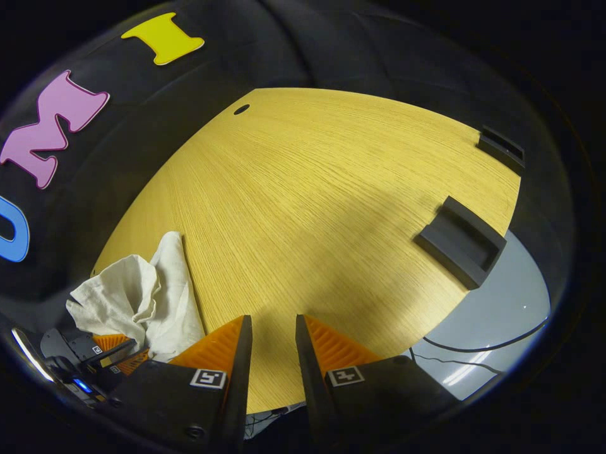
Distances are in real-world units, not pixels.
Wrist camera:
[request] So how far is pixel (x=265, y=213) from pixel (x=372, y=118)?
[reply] 24.3 centimeters
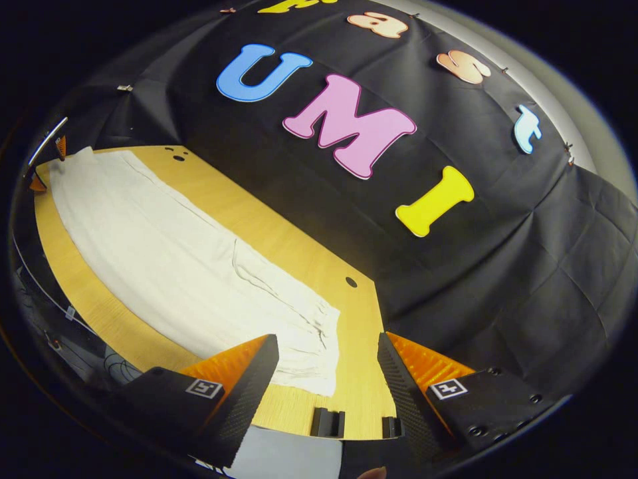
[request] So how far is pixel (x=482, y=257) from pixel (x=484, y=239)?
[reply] 10.1 centimeters
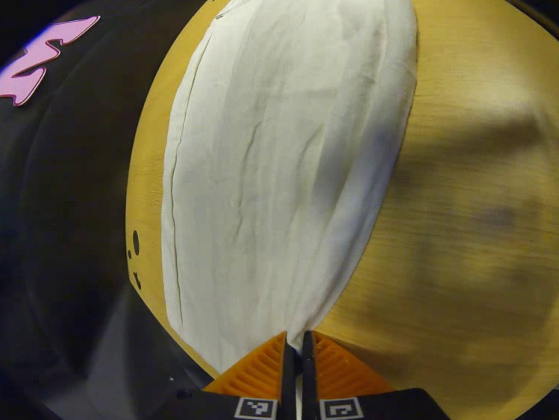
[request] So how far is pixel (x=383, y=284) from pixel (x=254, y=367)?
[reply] 7.8 centimeters
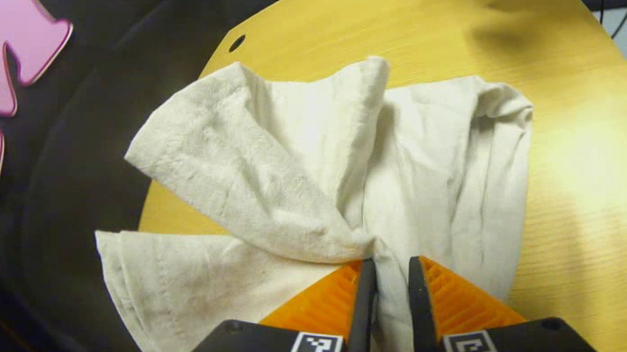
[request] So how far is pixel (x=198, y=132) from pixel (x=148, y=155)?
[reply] 2.9 centimeters
